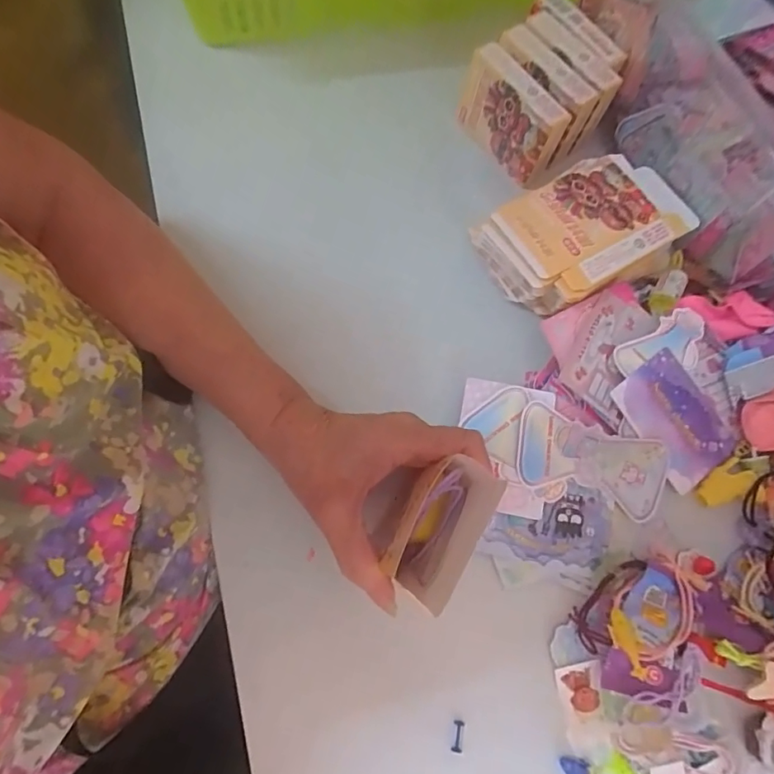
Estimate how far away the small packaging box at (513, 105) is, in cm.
40.0
